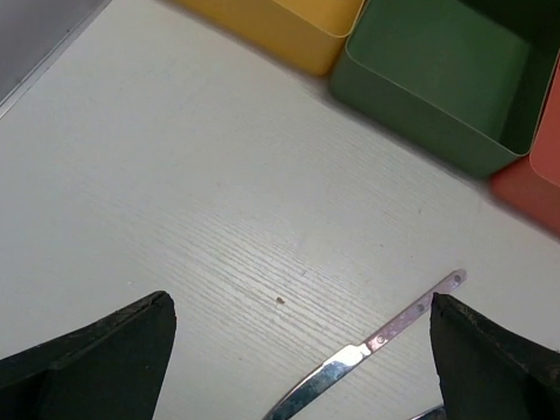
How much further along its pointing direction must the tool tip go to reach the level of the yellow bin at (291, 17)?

The approach depth from the fingertips to the yellow bin at (291, 17) is about 0.299 m.

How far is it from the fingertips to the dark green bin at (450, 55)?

Distance from the fingertips to the dark green bin at (450, 55): 0.415 m.

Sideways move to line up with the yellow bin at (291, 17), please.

With respect to the gripper tips, the lateral displacement of the yellow bin at (291, 17) is 0.018 m left.

